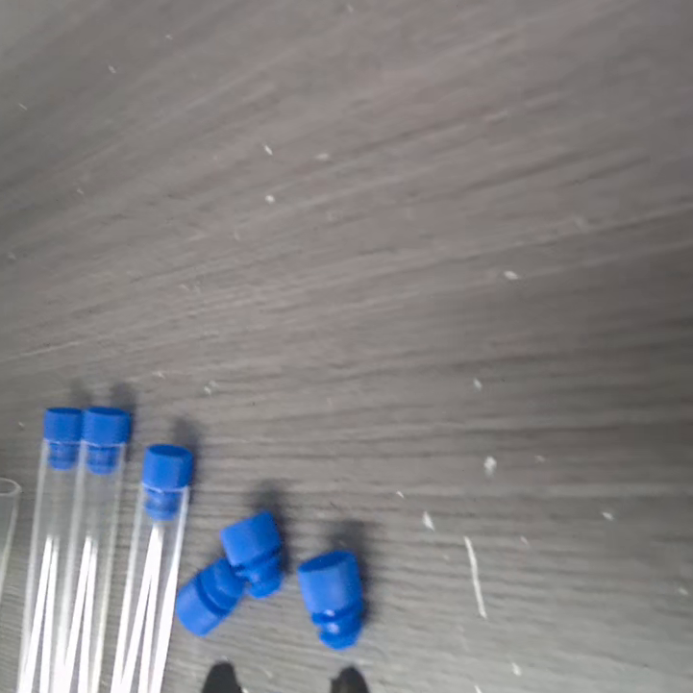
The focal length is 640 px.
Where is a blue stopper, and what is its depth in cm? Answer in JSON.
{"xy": [326, 575], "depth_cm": 16.5}
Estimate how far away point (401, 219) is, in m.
0.172
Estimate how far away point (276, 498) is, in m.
0.195
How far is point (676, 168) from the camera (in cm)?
13.2
